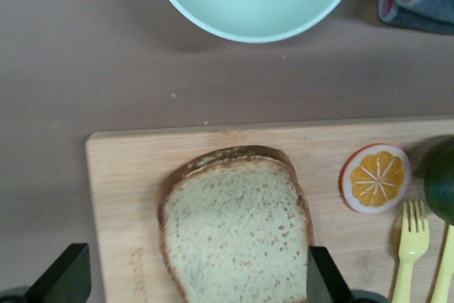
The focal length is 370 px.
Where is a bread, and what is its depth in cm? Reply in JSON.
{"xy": [236, 223], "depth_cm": 27.0}
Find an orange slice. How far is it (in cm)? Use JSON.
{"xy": [376, 175], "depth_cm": 28.4}
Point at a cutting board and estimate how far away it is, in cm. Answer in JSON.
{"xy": [129, 162], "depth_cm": 25.9}
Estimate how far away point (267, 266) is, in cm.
28.9
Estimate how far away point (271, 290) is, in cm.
29.6
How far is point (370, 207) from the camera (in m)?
0.292
